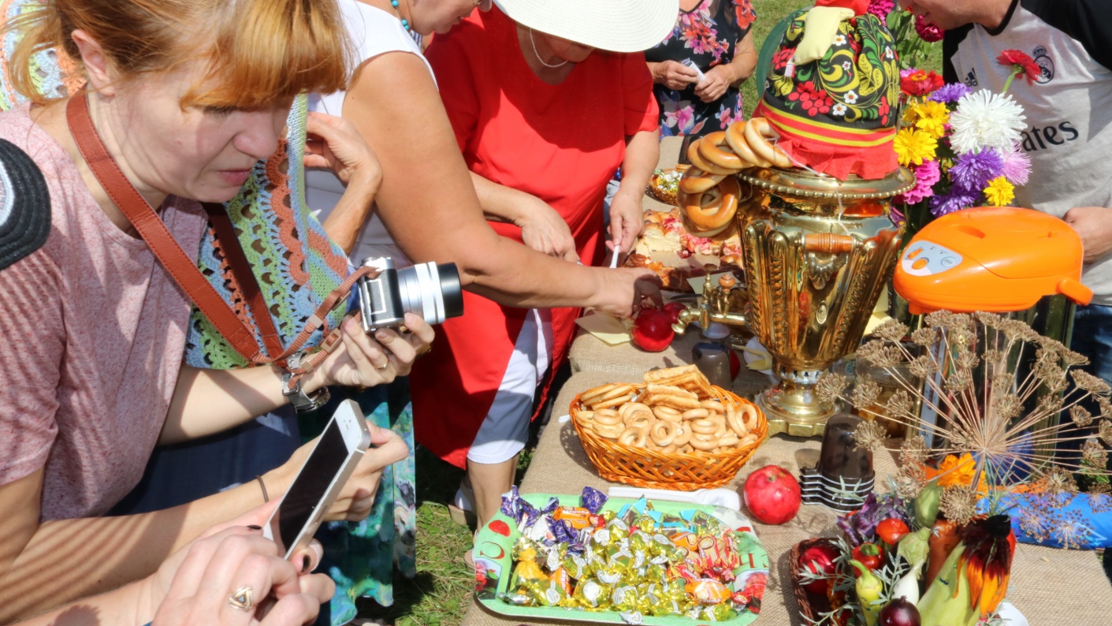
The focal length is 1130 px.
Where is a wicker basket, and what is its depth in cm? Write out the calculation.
Pixel: (667, 463)
Opposite edges: (586, 455), (760, 445)
Size in pixels = √((760 - 586)² + (455 - 445)²) = 174 px
Physical size ≈ 23.1 cm
Depth = focal length · physical size / size in pixels = 1130 · 23.1 / 174 = 150.0 cm
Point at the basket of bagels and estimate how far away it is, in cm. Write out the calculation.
Pixel: (667, 431)
Opposite edges: (574, 426), (768, 434)
Size in pixels = √((768 - 574)² + (434 - 426)²) = 194 px
Physical size ≈ 26.3 cm
Depth = focal length · physical size / size in pixels = 1130 · 26.3 / 194 = 153.2 cm
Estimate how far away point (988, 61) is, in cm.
192.5
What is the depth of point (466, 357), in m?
2.073
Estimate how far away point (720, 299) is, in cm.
178.1
